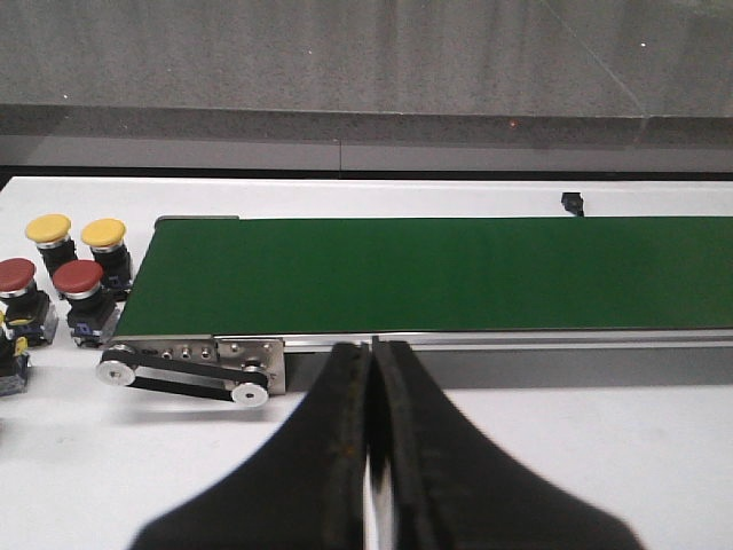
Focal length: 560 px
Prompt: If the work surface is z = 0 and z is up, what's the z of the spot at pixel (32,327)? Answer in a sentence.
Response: Measured up from the work surface, the spot at pixel (32,327) is at 1.0 inches.

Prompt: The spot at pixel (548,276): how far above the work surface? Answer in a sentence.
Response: Measured up from the work surface, the spot at pixel (548,276) is at 2.7 inches.

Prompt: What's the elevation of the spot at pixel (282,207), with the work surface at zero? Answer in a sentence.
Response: Relative to the work surface, the height of the spot at pixel (282,207) is 0.0 inches.

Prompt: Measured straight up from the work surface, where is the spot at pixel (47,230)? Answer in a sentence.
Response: Measured up from the work surface, the spot at pixel (47,230) is at 2.9 inches.

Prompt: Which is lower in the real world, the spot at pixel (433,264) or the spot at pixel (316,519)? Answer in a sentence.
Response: The one that's lower is the spot at pixel (433,264).

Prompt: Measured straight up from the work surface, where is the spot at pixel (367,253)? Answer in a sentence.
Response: Measured up from the work surface, the spot at pixel (367,253) is at 2.6 inches.

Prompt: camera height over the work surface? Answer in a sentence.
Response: The lens's height over the work surface is 15.6 inches.

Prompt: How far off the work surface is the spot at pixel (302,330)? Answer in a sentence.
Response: Relative to the work surface, the height of the spot at pixel (302,330) is 2.7 inches.

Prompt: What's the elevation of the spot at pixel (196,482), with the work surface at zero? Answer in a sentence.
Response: The spot at pixel (196,482) is 0.0 inches above the work surface.

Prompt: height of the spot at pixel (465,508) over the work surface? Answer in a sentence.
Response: The spot at pixel (465,508) is 13.2 inches above the work surface.

